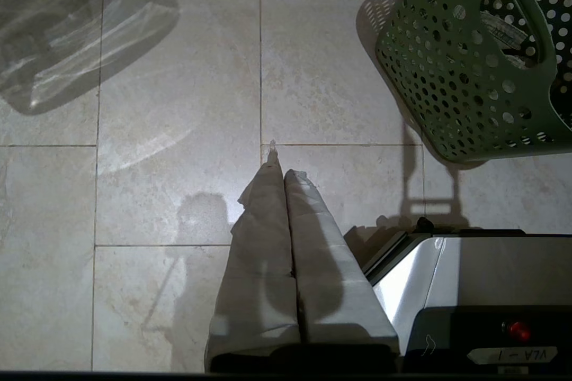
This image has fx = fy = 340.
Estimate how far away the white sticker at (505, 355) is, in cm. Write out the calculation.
Real span ~ 11.4 cm
Endpoints: (468, 356), (555, 354)
Apparent span = sqrt((555 - 468)**2 + (356 - 354)**2) = 87 px
Distance from the camera = focal length * real span / apparent span = 340 * 11.4 / 87 = 44.6 cm
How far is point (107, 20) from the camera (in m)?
0.71
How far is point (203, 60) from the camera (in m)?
0.71
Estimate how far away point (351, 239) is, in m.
0.68
